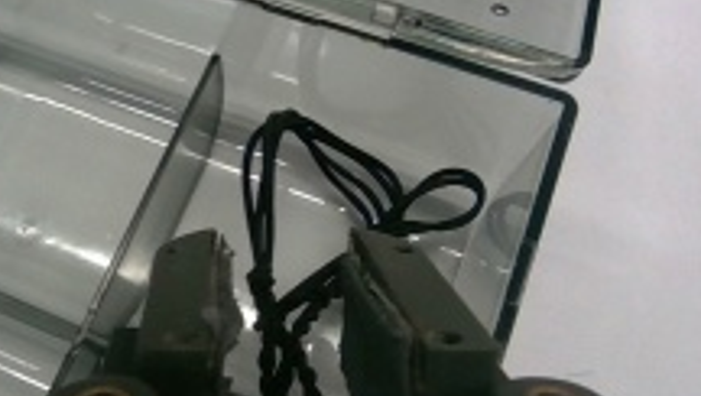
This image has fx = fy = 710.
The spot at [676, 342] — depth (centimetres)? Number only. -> 15.2
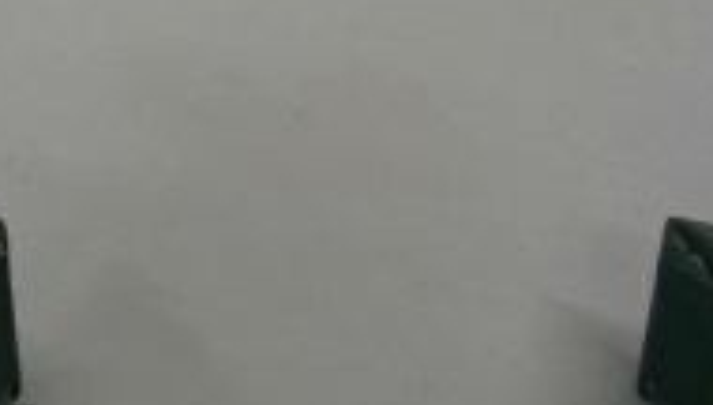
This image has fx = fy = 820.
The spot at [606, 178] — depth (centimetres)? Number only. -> 12.8
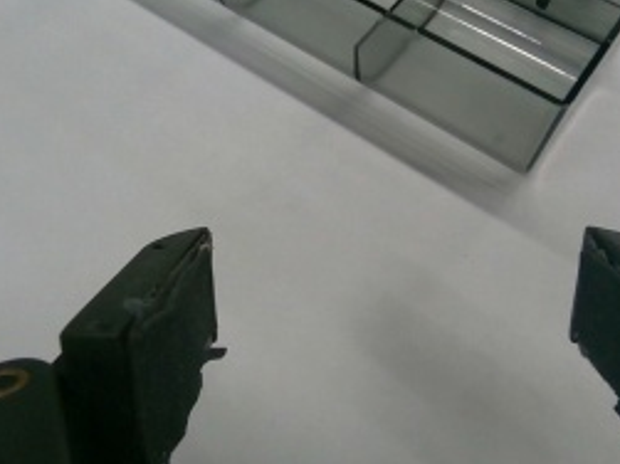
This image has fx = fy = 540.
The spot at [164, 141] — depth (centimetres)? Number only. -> 18.4
